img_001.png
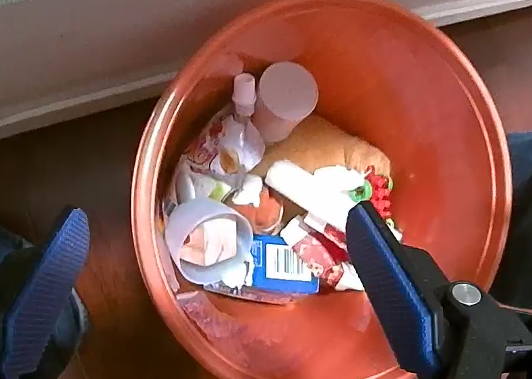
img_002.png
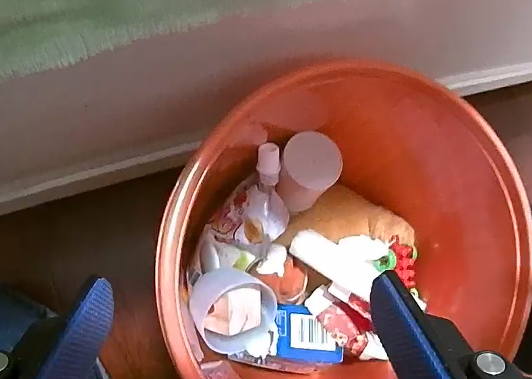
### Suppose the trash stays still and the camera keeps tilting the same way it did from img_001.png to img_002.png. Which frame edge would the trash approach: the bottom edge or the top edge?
The bottom edge.

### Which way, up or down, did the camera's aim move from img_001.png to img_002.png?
Up.

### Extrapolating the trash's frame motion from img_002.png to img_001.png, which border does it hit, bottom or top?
Top.

